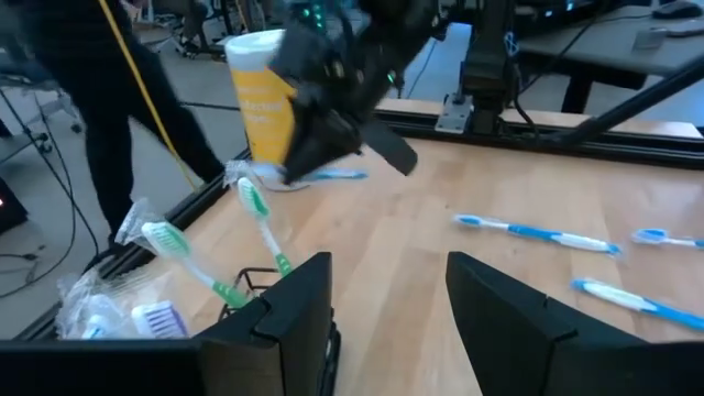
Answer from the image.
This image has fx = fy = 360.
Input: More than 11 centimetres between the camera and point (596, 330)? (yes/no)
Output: no
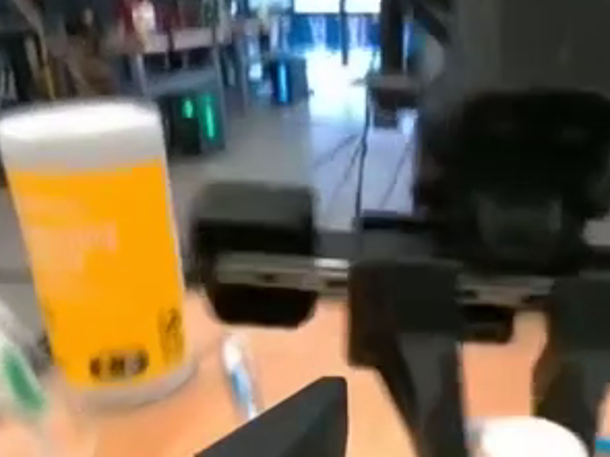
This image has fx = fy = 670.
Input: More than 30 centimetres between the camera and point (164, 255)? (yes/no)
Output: yes
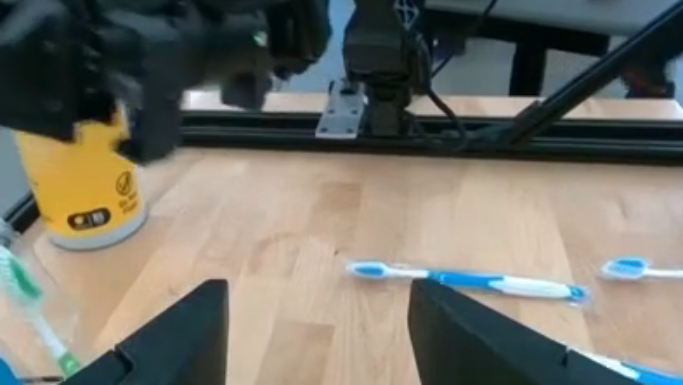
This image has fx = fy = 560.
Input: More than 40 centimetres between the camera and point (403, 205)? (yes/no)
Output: yes
